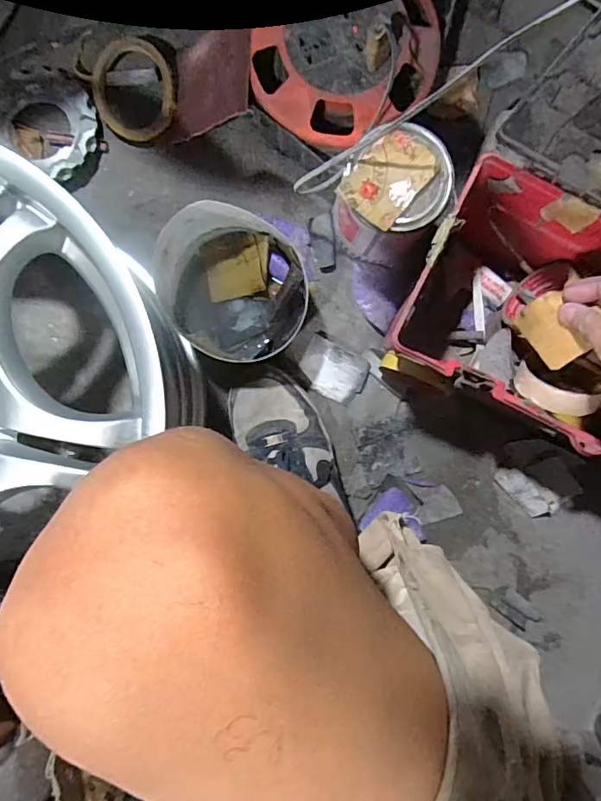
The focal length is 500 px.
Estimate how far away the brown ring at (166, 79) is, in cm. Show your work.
Edges: (134, 37), (134, 144)
Real size ≈ 12.3 cm
Apparent size = 144 - 37 = 107 px
Distance = focal length × real size / apparent size = 500 × 12.3 / 107 = 57.5 cm
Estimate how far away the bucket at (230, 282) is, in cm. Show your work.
Edges: (228, 203), (228, 363)
Real size ≈ 17.8 cm
Apparent size = 363 - 203 = 160 px
Distance = focal length × real size / apparent size = 500 × 17.8 / 160 = 55.6 cm
